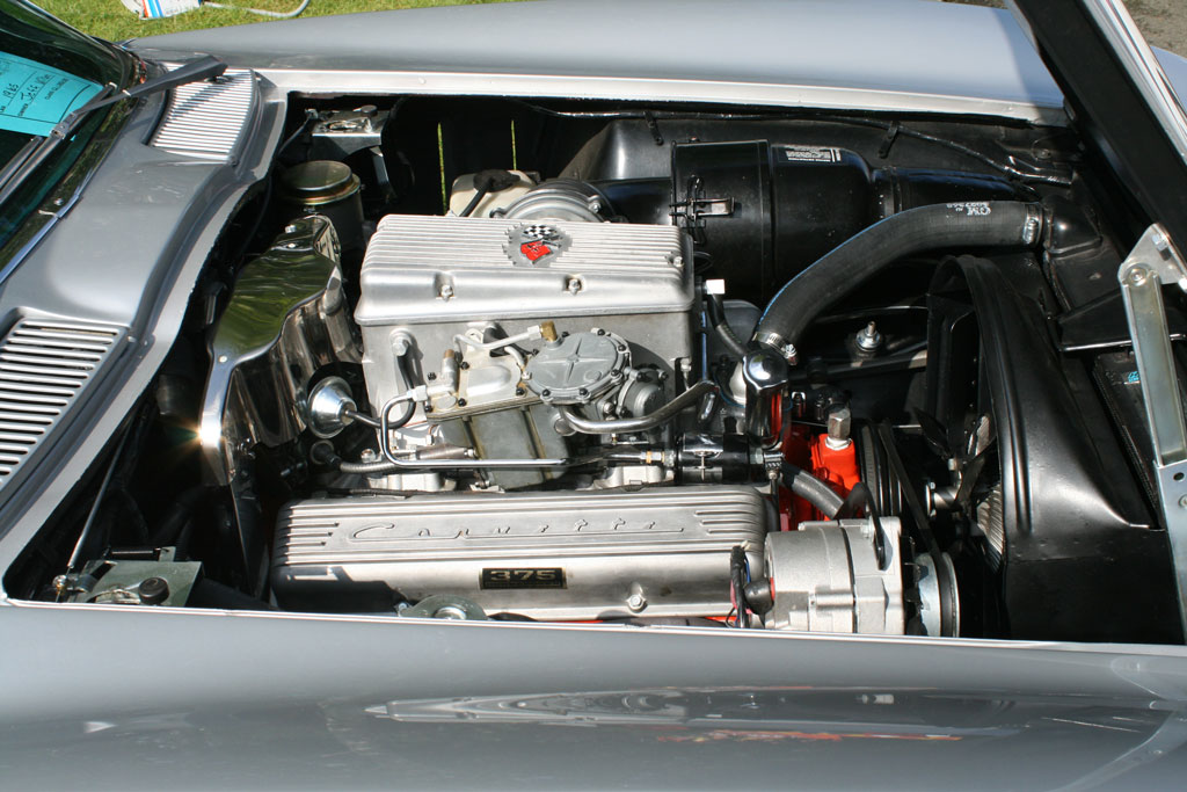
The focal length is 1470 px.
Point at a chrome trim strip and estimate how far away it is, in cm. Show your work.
Position in the image: (662, 93)
Edge pixels: (264, 75), (1067, 116)
Span in pixels = sqrt((1067 - 264)^2 + (116 - 75)^2) = 804 px
Real span ≈ 102.5 cm
Depth = focal length * real span / span in pixels = 1470 * 102.5 / 804 = 187.4 cm
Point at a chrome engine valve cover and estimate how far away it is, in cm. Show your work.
Position in the image: (522, 551)
Edge pixels: (276, 554), (759, 547)
Span in pixels = sqrt((759 - 276)^2 + (554 - 547)^2) = 483 px
Real span ≈ 48.0 cm
Depth = focal length * real span / span in pixels = 1470 * 48.0 / 483 = 146.1 cm
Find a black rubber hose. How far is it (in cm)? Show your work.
Position in the image: (890, 251)
Edge pixels: (755, 329), (1035, 203)
Span in pixels = sqrt((1035 - 755)^2 + (329 - 203)^2) = 307 px
Real span ≈ 33.2 cm
Depth = focal length * real span / span in pixels = 1470 * 33.2 / 307 = 159.0 cm
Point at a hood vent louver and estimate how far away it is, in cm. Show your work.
Position in the image: (208, 116)
Edge pixels: (162, 149), (254, 84)
Span in pixels = sqrt((254 - 162)^2 + (149 - 84)^2) = 113 px
Real span ≈ 13.3 cm
Depth = focal length * real span / span in pixels = 1470 * 13.3 / 113 = 173.0 cm
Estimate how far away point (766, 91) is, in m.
1.867
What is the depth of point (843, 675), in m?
1.231
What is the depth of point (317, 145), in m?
1.866
